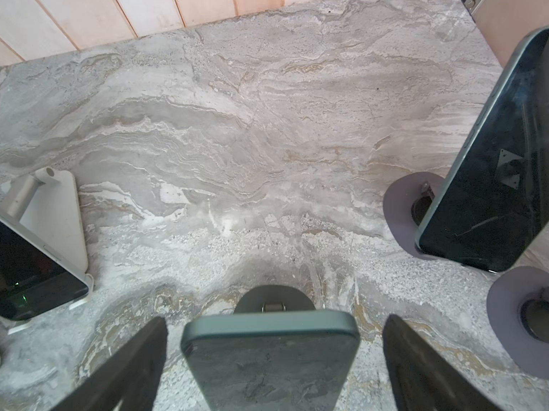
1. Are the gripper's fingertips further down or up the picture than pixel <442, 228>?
The gripper's fingertips are further down in the picture.
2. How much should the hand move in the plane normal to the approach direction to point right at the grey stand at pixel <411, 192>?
To line the gripper up with the grey stand at pixel <411, 192> in its own frame, it should move 14.8 cm to the right and 2.8 cm down.
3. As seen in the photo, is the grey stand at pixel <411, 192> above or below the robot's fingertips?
In the photo, the grey stand at pixel <411, 192> is above the robot's fingertips.
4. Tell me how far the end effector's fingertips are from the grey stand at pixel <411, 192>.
Measured from the fingertips, the grey stand at pixel <411, 192> is 22.1 cm away.
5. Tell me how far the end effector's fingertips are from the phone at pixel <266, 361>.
Measured from the fingertips, the phone at pixel <266, 361> is 1.5 cm away.
